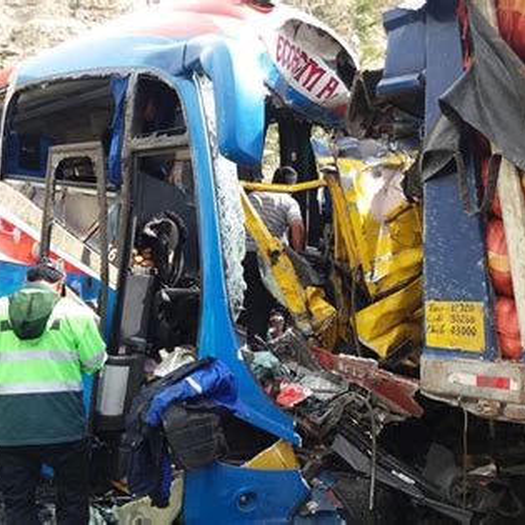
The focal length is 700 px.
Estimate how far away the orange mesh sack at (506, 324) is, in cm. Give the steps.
Edges: (503, 296), (512, 360)
True span ≈ 22.7 cm
Apparent span = √((512 − 503)² + (360 − 296)²) = 65 px
Depth = focal length × true span ÷ apparent span = 700 × 22.7 ÷ 65 = 244.5 cm
